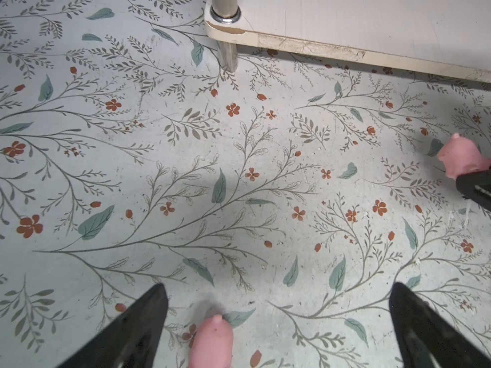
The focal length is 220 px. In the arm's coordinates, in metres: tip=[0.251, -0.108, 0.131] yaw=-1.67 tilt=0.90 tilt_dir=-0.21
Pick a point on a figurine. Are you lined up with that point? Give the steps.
Figurine: pixel (461, 157)
Where the gripper would land if it went straight down: (257, 288)
Offset right in the picture ≈ 0.188 m
Offset up in the picture ≈ 0.104 m
Picture right, in the arm's axes = (cos(yaw), sin(yaw)) = (cos(-1.67), sin(-1.67)) = (-0.099, -0.995)
Picture up, in the arm's axes = (-sin(yaw), cos(yaw)) = (0.995, -0.099)
Move = offset right × picture right + offset up × picture up = 0.188 × (-0.099, -0.995) + 0.104 × (0.995, -0.099) = (0.085, -0.197) m
New position = tip + move = (0.251, -0.108) + (0.085, -0.197) = (0.336, -0.305) m
Distance to move = √(0.085² + (-0.197)²) = 0.215 m
Lined up (within 0.02 m)? 0.215 ≥ 0.02, so no
